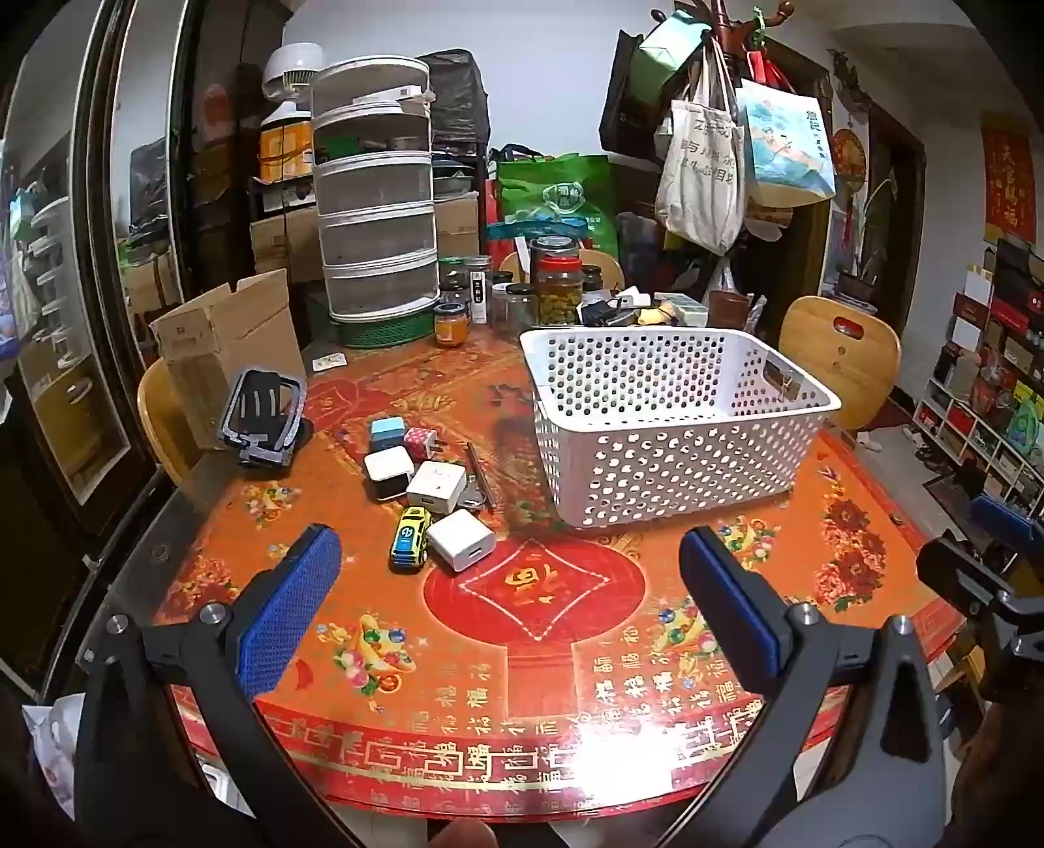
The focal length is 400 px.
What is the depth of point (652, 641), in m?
0.253
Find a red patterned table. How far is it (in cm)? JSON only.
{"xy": [542, 653], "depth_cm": 25.3}
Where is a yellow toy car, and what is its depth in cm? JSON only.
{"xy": [412, 539], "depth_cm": 31.7}
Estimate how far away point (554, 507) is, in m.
0.387
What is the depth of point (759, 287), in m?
1.063
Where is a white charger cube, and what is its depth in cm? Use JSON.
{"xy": [460, 540], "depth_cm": 31.6}
